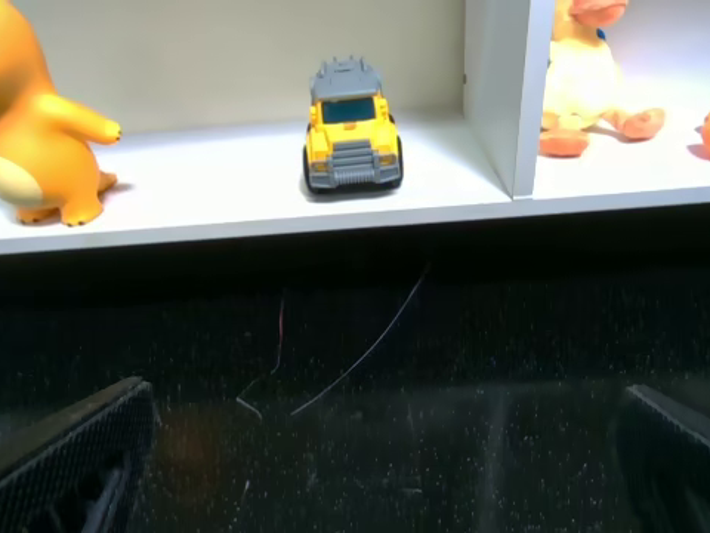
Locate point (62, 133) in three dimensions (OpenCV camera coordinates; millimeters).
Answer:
(-177, -80, 288)

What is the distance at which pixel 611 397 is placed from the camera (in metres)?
0.279

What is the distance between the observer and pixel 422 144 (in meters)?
0.373

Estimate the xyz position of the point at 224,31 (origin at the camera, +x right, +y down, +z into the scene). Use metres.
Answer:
(-0.114, -0.205, 0.418)

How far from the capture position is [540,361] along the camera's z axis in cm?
30.8

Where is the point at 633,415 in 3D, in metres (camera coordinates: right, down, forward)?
(0.052, 0.028, 0.089)

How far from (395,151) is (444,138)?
12.6cm

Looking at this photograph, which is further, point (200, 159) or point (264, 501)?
point (200, 159)

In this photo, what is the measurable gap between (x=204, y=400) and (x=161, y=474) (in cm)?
5.3

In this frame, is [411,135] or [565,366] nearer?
[565,366]

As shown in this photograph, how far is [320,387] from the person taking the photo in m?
0.306

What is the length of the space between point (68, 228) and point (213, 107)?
201 mm

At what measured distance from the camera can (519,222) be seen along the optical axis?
17.83 inches

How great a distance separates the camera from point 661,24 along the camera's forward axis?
15.09 inches

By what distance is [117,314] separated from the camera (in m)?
0.389

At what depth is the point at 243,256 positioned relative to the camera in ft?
1.468

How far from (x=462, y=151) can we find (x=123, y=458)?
0.316m

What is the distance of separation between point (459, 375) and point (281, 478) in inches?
4.92

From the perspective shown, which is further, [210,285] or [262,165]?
[210,285]

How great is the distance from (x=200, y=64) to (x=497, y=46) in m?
0.270

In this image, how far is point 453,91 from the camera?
1.472 ft

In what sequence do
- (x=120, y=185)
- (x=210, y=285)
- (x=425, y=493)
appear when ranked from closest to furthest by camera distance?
1. (x=425, y=493)
2. (x=120, y=185)
3. (x=210, y=285)

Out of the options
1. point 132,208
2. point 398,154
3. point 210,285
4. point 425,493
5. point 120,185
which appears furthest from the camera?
point 210,285
